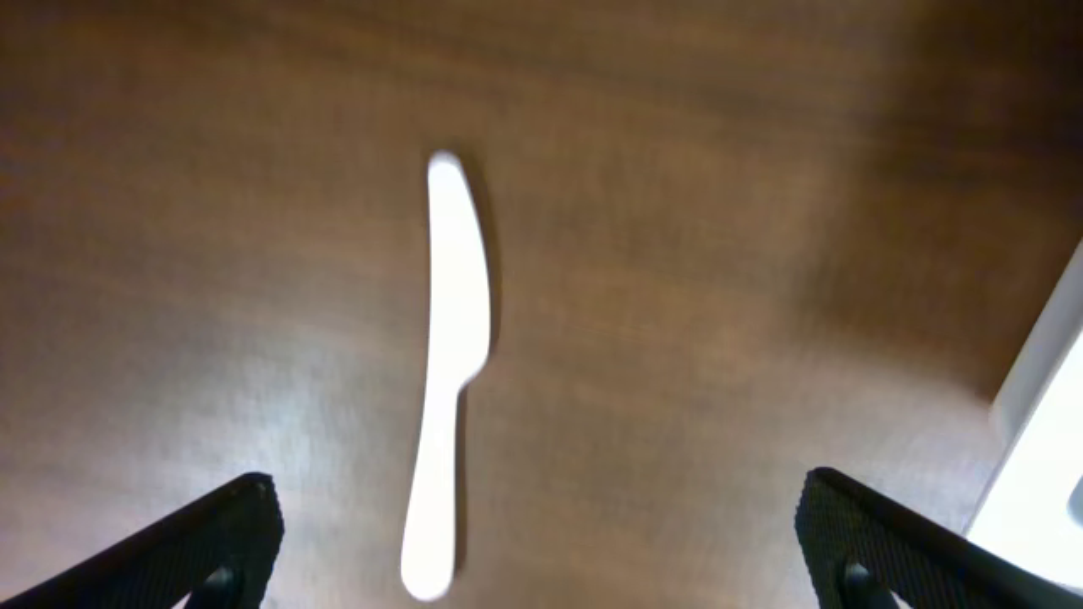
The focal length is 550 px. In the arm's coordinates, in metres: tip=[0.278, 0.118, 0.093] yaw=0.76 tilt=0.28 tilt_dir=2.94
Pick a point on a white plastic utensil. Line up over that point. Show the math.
White plastic utensil: at (457, 293)
Where the gripper would land: (588, 336)
Gap right in the picture ~ -0.046 m
Gap up in the picture ~ 0.014 m
Picture right, in the arm's axes = (cos(yaw), sin(yaw)) = (cos(0.76), sin(0.76)) = (0.725, 0.689)
Picture up, in the arm's axes = (-sin(yaw), cos(yaw)) = (-0.689, 0.725)
Move = gap right * picture right + gap up * picture up = -0.046 * (0.725, 0.689) + 0.014 * (-0.689, 0.725) = (-0.043, -0.022) m
Target = tip + move = (0.278, 0.118) + (-0.043, -0.022) = (0.235, 0.096) m
Distance to move = sqrt((-0.043)**2 + (-0.022)**2) = 0.048 m
Lined up to begin with (within 0.02 m)? 0.048 >= 0.02, so no
